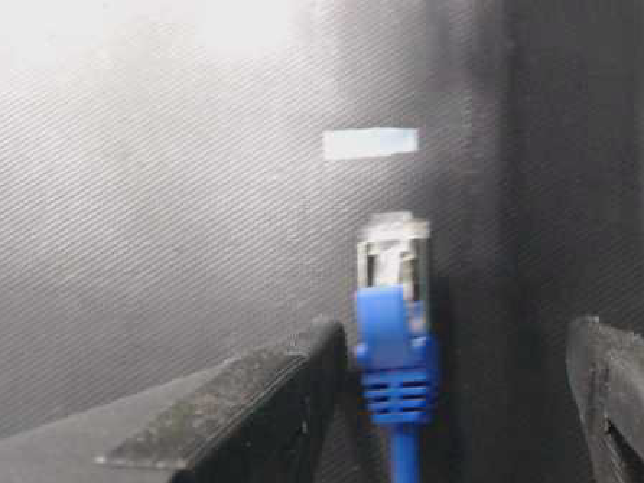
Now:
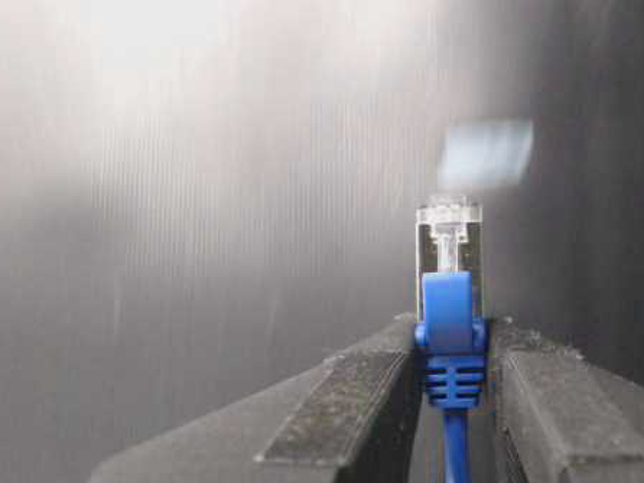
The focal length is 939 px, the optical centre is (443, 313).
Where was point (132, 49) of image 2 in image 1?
out of view
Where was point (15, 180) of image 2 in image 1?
out of view
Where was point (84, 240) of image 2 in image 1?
out of view
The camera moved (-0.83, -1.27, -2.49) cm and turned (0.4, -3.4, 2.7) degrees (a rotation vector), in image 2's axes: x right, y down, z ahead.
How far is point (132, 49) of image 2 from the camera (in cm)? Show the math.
In image 1: out of view, so can't triangulate
Estimated depth ≈ 17.7 cm
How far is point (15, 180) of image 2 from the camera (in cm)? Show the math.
In image 1: out of view, so can't triangulate
Estimated depth ≈ 17.7 cm
